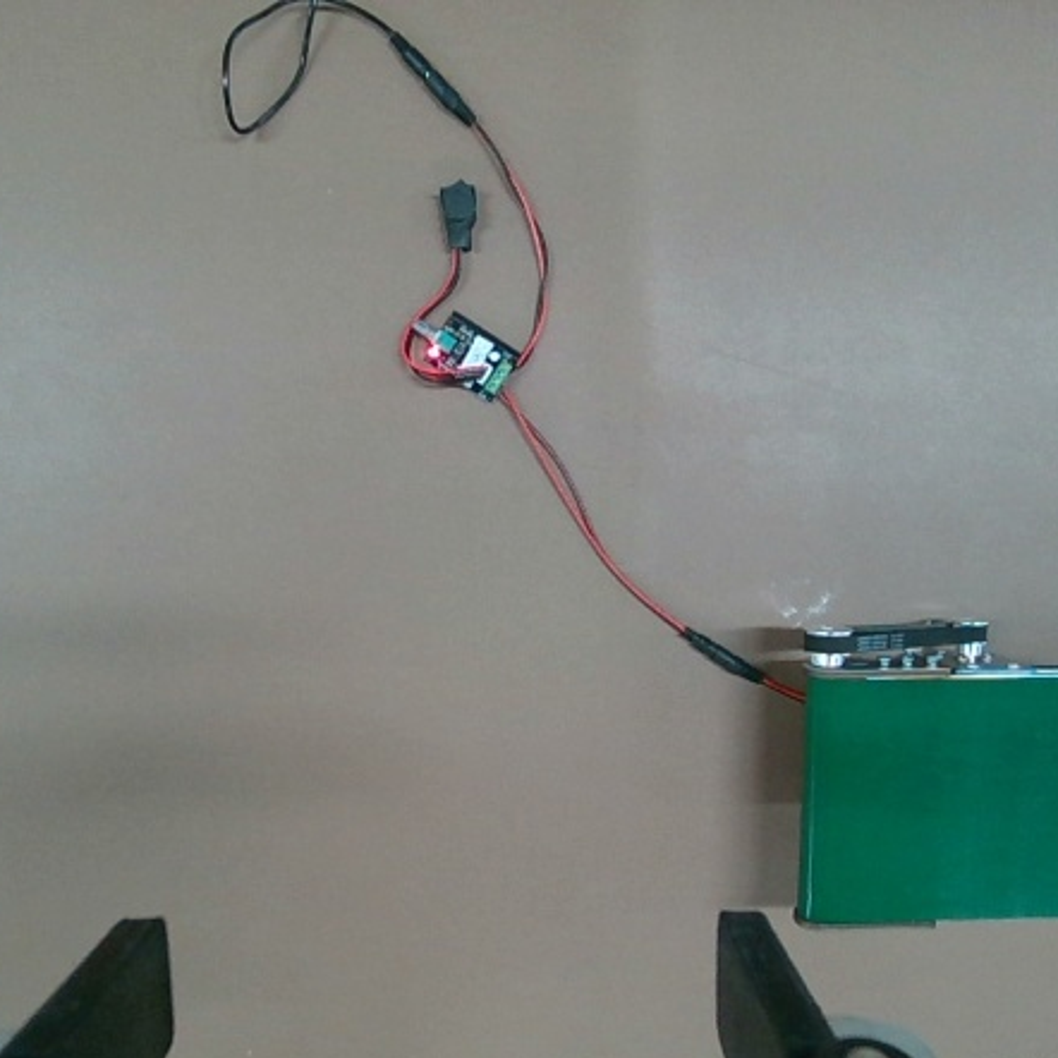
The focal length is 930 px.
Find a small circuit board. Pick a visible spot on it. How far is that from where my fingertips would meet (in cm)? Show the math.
Where the fingertips would meet: pixel (449, 935), depth: about 16.4 cm
Small circuit board: pixel (465, 348), depth: about 55.9 cm
Forward = object depth - fingertip depth = 55.9 - 16.4 = 39.5 cm
Right of the fingertips: about -1.5 cm
Down from the fingertips: about -20.5 cm
Total distance = sqrt(forward^2 + right^2 + down^2) = sqrt(39.5^2 + (-1.5)^2 + (-20.5)^2) = 44.5 cm
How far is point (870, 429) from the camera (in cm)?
58.3
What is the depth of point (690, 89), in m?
0.554
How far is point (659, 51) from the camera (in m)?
0.551
